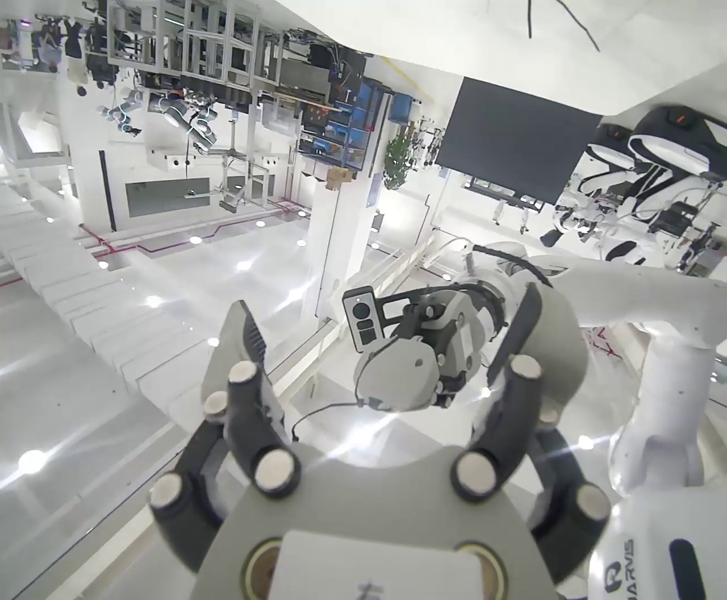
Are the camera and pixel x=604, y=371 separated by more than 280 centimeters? Yes.
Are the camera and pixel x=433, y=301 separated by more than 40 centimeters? No.
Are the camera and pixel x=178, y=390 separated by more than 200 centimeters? Yes.
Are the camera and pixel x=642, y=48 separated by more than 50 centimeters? No.
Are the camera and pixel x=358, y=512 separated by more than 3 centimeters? Yes.
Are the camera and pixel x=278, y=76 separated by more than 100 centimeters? Yes.
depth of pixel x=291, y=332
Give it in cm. The z-distance from the camera to pixel x=291, y=332 is 430 centimeters.
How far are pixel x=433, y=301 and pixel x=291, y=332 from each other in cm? Measured point to point, pixel x=433, y=301 and pixel x=291, y=332 are 439 centimeters apart.
